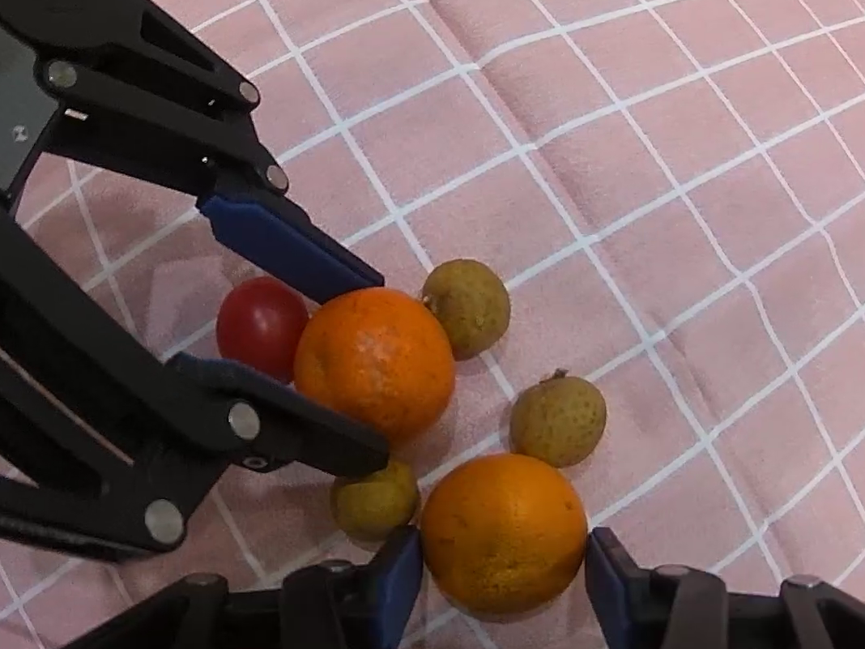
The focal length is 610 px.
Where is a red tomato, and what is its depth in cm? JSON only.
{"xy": [264, 314], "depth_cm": 15.8}
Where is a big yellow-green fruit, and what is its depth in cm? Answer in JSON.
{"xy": [381, 501], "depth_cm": 15.5}
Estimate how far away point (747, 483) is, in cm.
19.7
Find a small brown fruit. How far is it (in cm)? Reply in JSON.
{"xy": [556, 424], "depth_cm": 16.6}
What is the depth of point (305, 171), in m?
0.18
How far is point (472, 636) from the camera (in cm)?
17.8
